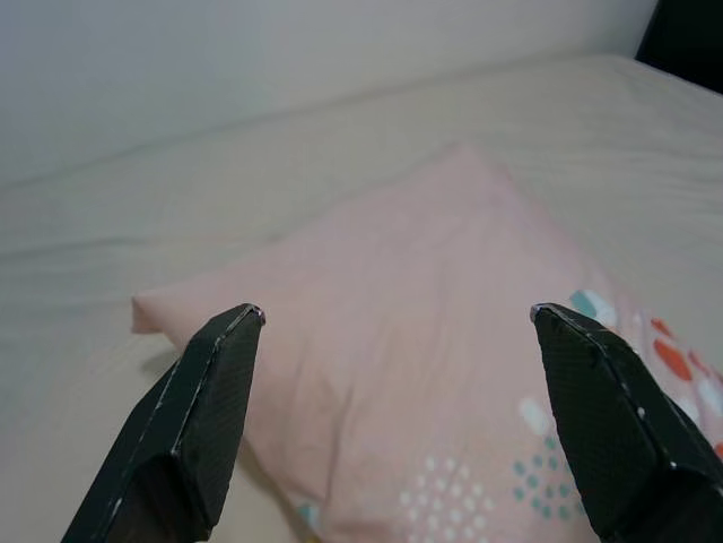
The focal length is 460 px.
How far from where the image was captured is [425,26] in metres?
0.894

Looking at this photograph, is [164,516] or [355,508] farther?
[355,508]

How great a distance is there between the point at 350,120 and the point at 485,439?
69.7cm

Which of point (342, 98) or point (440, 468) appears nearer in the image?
point (440, 468)

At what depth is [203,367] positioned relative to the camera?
0.079 metres

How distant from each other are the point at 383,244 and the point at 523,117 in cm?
64.4

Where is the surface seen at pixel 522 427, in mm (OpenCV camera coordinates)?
(107, 106, 313)

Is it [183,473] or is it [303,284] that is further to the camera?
[303,284]

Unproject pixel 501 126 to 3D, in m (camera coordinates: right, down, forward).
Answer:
(0.259, -0.276, 0.877)

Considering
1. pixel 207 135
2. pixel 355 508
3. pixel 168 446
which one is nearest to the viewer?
pixel 168 446

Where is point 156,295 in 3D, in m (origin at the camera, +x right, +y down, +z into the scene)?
(-0.168, 0.020, 0.374)

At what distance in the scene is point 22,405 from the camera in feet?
1.629

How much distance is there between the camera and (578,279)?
38.2 centimetres

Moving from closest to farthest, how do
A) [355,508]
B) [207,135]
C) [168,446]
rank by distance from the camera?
[168,446]
[355,508]
[207,135]

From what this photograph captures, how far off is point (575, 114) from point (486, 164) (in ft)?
1.809

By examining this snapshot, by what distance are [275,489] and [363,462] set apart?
14.8 cm

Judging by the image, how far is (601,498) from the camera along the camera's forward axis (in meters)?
0.080

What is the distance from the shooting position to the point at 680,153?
0.849m

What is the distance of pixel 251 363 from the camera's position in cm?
10.8

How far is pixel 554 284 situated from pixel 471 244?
7.4 cm

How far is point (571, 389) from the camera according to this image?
94 mm

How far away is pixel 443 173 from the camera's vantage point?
46.3cm
